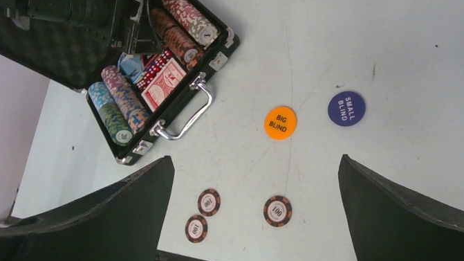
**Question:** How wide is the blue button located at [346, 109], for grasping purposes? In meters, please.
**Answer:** Roughly 0.047 m

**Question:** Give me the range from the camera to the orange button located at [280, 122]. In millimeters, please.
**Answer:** Roughly 427 mm

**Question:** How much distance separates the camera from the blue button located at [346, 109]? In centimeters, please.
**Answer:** Roughly 38.8 cm

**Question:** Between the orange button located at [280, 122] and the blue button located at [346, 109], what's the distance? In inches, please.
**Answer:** Roughly 3.7 in

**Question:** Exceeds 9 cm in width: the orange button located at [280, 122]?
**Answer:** No

